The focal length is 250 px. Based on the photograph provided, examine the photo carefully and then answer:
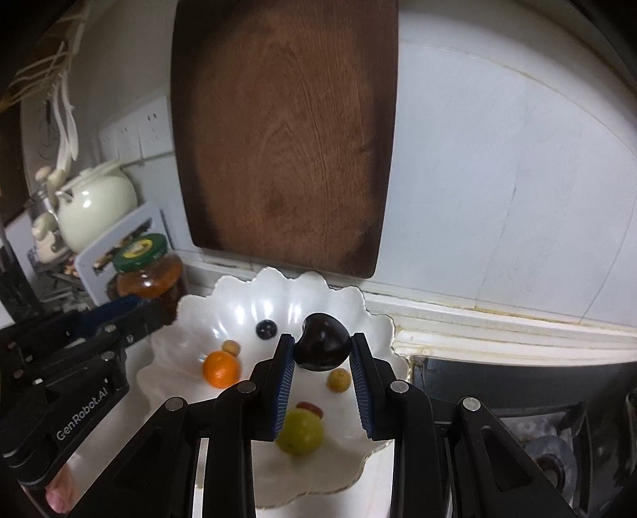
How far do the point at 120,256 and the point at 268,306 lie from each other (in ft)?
0.713

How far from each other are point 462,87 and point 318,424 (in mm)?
349

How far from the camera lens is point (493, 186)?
8.13 inches

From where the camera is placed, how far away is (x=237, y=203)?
27.5 cm

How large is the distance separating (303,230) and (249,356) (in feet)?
0.565

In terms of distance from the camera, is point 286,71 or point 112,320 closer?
point 112,320

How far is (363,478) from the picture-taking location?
180 mm

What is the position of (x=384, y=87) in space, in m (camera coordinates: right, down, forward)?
(0.054, -0.161, 0.162)

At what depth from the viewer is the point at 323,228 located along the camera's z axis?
263 millimetres

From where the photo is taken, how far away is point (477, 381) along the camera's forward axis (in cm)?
25.3

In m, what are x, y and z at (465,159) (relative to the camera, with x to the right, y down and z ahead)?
(0.149, -0.118, 0.202)

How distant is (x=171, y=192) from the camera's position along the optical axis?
1.083ft

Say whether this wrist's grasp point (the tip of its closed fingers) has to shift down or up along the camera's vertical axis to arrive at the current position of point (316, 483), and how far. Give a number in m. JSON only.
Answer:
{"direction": "down", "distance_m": 0.130}

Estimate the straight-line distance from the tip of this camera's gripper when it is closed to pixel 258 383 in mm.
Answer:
52

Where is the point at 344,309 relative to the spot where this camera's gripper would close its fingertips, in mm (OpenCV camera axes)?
(28, 8, 183)

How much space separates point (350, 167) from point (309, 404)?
241 millimetres

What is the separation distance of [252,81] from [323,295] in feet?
0.898

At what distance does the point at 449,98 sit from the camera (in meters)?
0.170

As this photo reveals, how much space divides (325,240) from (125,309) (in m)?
0.208

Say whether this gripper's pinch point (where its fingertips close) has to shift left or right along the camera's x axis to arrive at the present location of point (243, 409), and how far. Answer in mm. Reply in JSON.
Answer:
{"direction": "left", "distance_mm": 26}

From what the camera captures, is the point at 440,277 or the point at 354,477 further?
the point at 440,277

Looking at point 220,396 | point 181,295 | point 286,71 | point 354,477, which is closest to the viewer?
point 220,396

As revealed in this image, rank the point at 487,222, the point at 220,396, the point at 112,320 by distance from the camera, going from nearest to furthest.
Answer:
1. the point at 220,396
2. the point at 112,320
3. the point at 487,222

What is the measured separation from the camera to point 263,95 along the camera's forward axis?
192 mm

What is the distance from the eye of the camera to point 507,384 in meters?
0.239

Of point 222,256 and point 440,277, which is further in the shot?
point 222,256

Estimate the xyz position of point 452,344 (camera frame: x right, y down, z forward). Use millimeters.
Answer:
(190, 102, 311)
